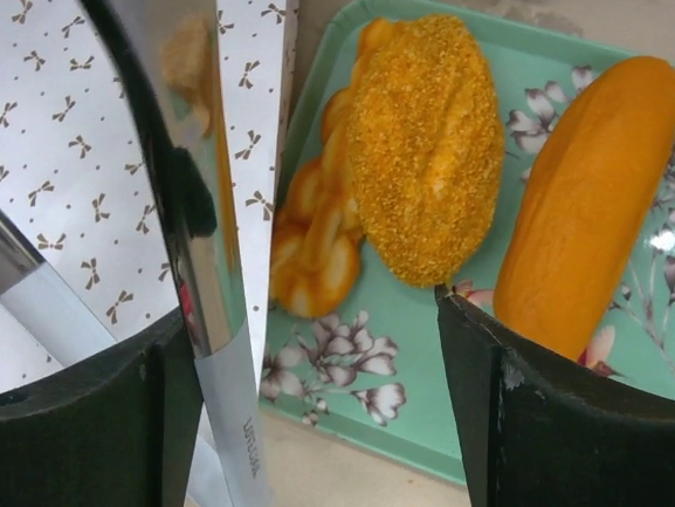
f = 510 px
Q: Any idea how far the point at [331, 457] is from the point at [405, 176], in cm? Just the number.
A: 19.3
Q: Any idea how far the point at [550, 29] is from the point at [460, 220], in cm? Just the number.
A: 16.7
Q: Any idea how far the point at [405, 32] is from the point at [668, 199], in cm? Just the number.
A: 20.8
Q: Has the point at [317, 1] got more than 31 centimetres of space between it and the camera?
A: Yes.
